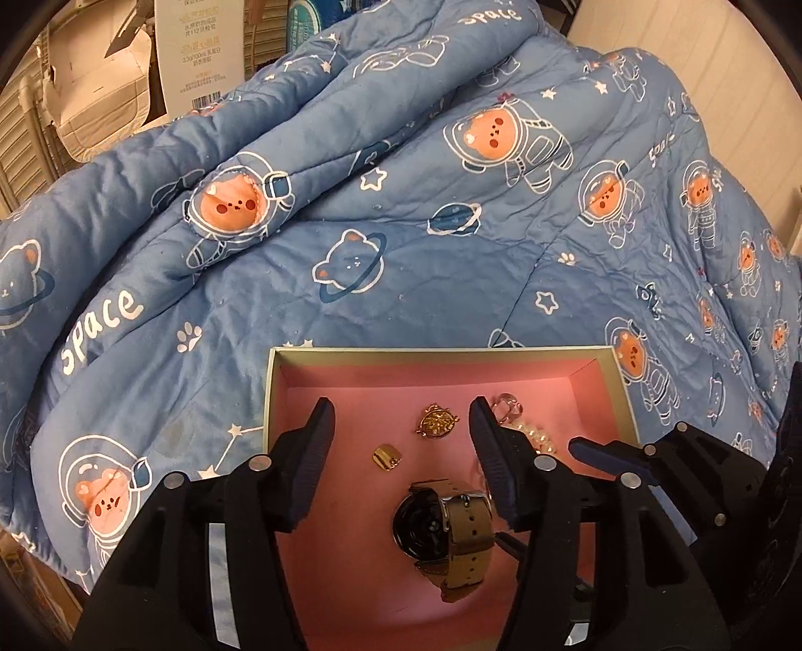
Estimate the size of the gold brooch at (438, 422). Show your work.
Real size: about 1.8 cm
Opposite edges: (431, 438), (445, 408)
Size in the image = sqrt((445 - 431)^2 + (438 - 408)^2) = 33 px
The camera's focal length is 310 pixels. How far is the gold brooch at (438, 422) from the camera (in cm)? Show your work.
Depth = focal length * real size / size in the image = 310 * 1.8 / 33 = 16.9 cm
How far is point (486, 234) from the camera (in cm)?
26.0
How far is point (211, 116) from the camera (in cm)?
15.0
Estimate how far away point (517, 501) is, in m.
0.07
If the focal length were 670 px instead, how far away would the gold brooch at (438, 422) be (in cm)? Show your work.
Depth = focal length * real size / size in the image = 670 * 1.8 / 33 = 36.5 cm
